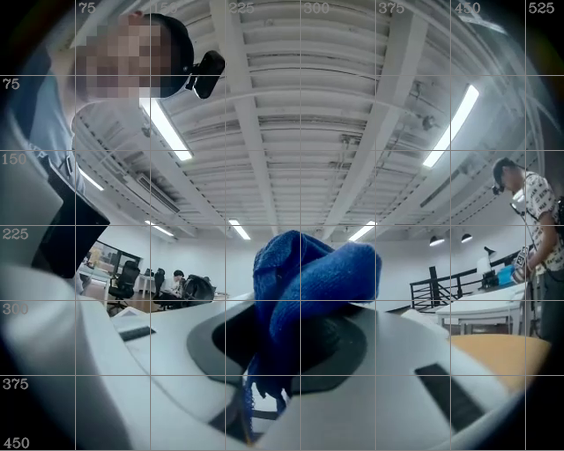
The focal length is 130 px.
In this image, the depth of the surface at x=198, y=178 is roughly 2.38 m.
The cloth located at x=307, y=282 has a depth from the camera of 0.07 m.
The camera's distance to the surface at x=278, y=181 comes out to 2.44 m.
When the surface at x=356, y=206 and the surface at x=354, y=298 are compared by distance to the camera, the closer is the surface at x=354, y=298.
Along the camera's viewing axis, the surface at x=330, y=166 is 2.03 m out.
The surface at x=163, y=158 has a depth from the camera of 1.73 m.
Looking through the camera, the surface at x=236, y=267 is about 3.83 m away.
